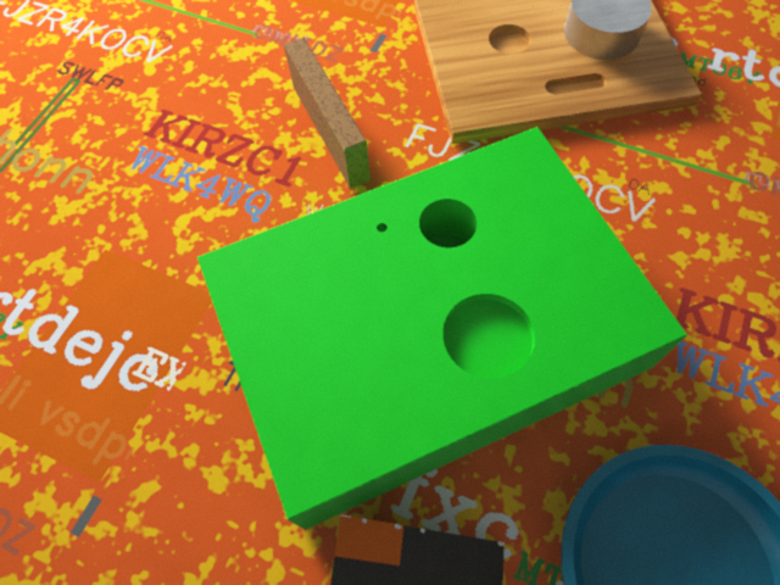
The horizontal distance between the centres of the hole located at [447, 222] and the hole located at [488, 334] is 56 millimeters.
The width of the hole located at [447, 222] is 26 millimeters.
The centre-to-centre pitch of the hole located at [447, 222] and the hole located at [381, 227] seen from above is 30 millimeters.
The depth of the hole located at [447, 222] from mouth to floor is 31 millimeters.
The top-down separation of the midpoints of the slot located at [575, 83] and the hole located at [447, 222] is 140 millimeters.
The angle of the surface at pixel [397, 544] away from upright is 64°.
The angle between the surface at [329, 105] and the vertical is 89°.
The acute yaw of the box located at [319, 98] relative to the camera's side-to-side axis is 64°.
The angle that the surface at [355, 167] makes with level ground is 90°.
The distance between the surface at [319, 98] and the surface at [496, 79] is 107 millimeters.
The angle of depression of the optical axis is 64°.
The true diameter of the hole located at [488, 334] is 37 millimeters.
